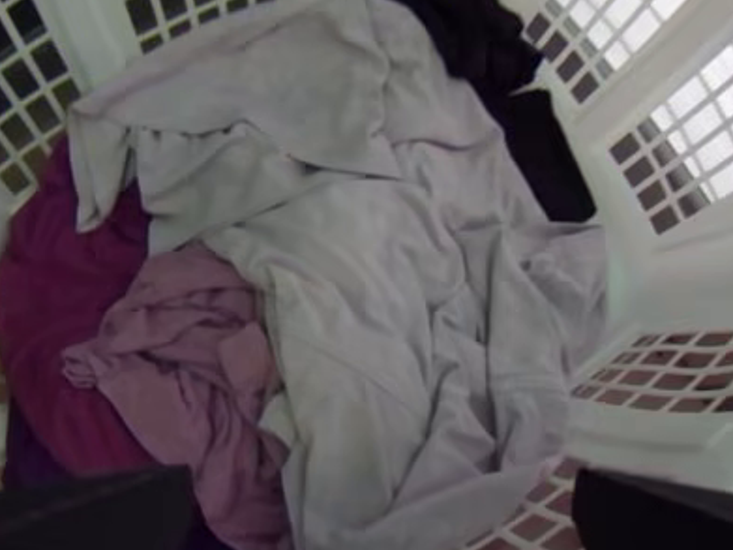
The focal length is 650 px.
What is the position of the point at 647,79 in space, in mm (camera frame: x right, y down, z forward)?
(196, -140, 410)

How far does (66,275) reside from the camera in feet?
1.296

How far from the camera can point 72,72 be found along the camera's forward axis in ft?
1.207

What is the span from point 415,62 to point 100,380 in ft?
0.972

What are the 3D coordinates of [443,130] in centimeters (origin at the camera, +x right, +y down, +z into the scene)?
(5.3, -10.0, 43.9)

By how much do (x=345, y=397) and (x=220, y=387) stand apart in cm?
6.9

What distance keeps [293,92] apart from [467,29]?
14.5 cm

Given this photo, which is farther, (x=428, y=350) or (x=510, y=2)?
(x=510, y=2)

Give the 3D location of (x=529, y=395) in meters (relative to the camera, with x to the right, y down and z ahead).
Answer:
(0.094, 0.069, 0.360)

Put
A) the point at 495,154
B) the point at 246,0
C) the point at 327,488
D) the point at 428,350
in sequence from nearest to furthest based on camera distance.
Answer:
the point at 327,488
the point at 428,350
the point at 246,0
the point at 495,154

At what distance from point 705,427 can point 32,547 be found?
27.7 centimetres

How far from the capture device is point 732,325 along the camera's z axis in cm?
34.6

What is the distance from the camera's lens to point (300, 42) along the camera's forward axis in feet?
1.392

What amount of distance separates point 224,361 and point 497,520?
0.539 feet

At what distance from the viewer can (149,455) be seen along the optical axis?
1.069 feet

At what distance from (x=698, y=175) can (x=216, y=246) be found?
324mm

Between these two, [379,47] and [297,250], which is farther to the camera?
[379,47]

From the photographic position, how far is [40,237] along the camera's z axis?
0.407 metres

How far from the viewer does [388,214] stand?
388 millimetres

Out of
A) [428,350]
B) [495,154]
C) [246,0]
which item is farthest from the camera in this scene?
[495,154]

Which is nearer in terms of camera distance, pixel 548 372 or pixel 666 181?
pixel 548 372

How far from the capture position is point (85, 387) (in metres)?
0.337

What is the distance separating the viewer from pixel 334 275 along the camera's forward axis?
0.360 meters
